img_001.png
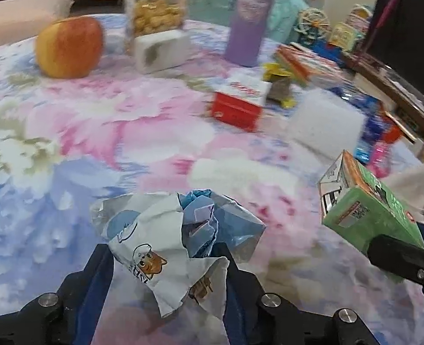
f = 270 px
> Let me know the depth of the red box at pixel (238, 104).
10.2 in
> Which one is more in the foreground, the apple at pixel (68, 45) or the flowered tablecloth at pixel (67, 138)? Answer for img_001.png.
the flowered tablecloth
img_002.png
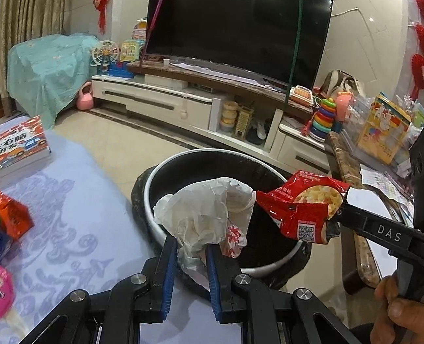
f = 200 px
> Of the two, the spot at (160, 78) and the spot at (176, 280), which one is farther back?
the spot at (160, 78)
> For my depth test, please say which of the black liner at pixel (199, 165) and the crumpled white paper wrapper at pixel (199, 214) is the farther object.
the black liner
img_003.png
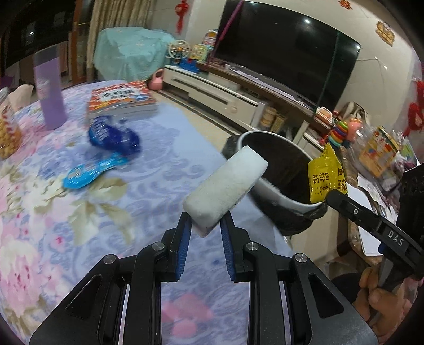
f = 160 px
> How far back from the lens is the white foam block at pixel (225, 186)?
4.5 in
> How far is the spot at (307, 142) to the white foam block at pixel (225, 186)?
44.9 in
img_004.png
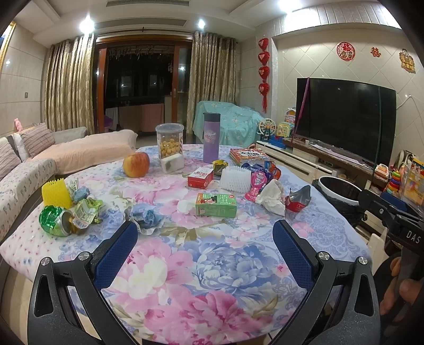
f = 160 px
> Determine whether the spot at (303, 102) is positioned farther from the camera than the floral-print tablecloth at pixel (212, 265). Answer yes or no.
yes
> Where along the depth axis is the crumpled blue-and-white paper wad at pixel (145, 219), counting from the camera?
10.6 in
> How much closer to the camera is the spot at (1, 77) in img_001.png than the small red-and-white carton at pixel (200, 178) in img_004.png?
7.2 in
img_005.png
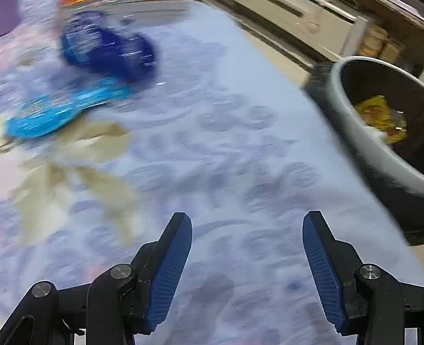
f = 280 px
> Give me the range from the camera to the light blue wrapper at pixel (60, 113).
7.4 in
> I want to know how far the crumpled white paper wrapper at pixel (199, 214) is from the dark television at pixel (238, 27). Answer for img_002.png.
50.7 in
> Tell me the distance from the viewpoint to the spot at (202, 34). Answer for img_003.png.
53.6 in
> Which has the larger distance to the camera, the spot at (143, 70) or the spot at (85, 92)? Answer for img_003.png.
the spot at (143, 70)
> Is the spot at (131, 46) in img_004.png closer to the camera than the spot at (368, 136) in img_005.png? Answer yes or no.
no
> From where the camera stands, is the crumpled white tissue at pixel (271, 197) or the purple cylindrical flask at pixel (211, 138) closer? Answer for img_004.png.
the crumpled white tissue
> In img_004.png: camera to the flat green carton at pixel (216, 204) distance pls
12.9 in
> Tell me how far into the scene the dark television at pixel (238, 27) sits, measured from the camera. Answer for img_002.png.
39.4 in
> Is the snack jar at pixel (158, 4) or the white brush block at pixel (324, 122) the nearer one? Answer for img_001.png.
the white brush block
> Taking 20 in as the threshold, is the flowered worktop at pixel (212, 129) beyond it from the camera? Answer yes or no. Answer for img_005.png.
no
